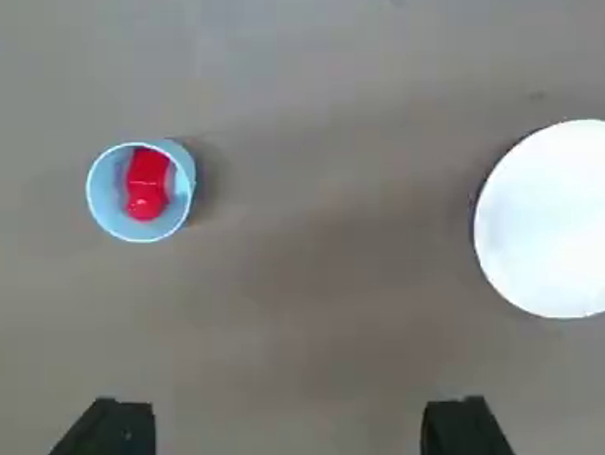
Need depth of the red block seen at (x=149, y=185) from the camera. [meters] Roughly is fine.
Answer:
around 0.50 m
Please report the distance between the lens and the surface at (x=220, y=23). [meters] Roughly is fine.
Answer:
around 0.51 m
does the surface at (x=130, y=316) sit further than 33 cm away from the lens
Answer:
yes
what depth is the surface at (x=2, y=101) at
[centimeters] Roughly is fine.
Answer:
around 53 cm
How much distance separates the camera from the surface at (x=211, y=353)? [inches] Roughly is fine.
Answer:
around 24 in
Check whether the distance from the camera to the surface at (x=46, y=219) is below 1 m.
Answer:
yes
